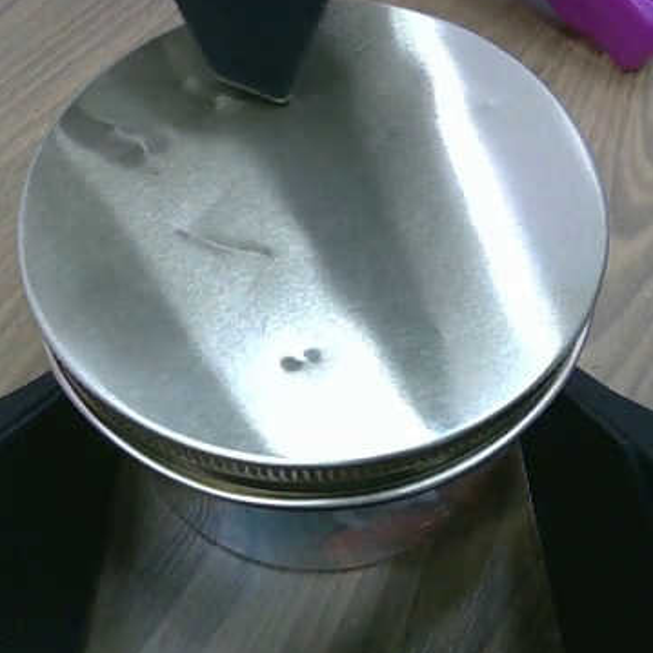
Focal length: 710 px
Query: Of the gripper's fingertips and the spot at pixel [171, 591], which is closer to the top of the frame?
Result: the gripper's fingertips
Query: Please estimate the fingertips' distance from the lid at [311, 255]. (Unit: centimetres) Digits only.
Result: 6.0
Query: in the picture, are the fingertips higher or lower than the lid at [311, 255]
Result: lower
